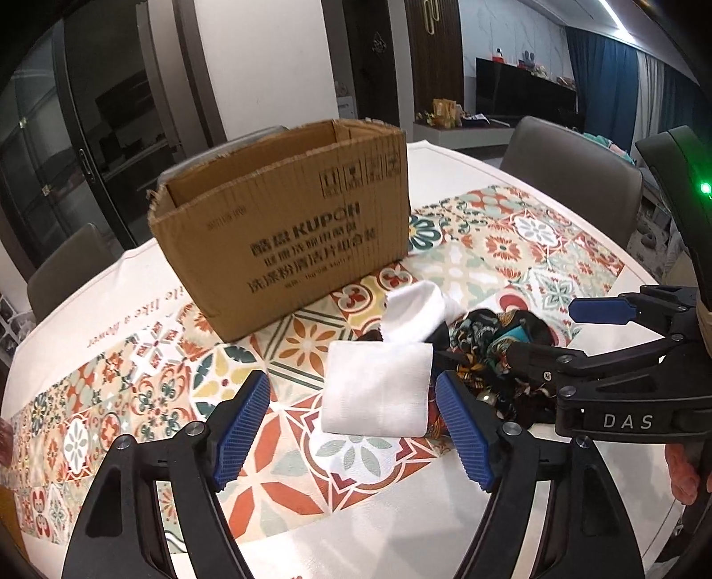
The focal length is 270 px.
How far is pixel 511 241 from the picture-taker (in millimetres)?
325

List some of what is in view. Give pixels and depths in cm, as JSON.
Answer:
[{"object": "open brown cardboard box", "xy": [284, 241], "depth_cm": 21.9}, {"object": "white sock", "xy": [378, 393], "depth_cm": 19.3}, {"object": "crumpled black patterned scarf", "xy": [503, 338], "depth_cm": 16.2}]

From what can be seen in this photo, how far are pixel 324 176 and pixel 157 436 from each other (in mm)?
289

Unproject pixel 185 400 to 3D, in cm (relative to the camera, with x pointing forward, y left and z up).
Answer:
(22.4, 16.7, -9.7)

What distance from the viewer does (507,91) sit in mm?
2023

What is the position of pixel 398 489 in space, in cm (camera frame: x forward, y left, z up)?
(16.1, -3.3, -13.3)

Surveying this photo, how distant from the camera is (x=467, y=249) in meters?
0.321

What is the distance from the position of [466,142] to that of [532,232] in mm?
2330

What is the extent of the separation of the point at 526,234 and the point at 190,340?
466 mm

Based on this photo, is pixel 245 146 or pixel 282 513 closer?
pixel 282 513

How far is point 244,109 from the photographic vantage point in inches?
38.35

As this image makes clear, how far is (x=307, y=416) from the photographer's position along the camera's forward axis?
0.208m

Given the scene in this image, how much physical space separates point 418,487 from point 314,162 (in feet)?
0.830

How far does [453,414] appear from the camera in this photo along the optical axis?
89mm

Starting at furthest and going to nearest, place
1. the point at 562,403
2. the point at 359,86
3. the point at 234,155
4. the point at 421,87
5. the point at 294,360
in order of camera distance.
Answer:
the point at 359,86 → the point at 421,87 → the point at 234,155 → the point at 294,360 → the point at 562,403

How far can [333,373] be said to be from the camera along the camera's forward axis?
0.685 feet

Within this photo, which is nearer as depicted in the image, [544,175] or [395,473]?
[395,473]

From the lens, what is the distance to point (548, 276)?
27.5 cm
